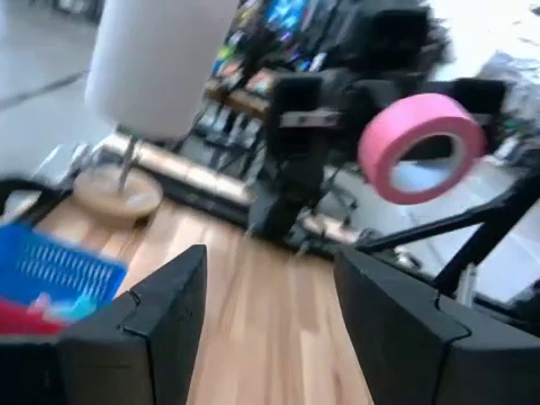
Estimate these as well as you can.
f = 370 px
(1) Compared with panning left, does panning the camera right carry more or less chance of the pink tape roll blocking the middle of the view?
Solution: More
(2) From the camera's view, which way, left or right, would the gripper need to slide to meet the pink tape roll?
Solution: Right
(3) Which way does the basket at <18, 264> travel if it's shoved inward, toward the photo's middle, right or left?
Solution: Right
